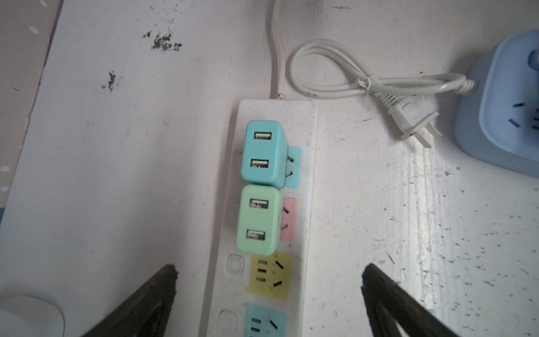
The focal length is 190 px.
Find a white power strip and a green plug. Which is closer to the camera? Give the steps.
White power strip: at (308, 222), depth ≈ 15.9 cm
Green plug: at (258, 220), depth ≈ 12.0 cm
Compare the depths: 12.0 < 15.9
Answer: green plug
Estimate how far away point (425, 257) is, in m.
0.162
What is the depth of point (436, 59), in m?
0.185
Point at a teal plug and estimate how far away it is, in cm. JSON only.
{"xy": [262, 152], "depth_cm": 12.6}
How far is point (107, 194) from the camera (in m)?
0.238
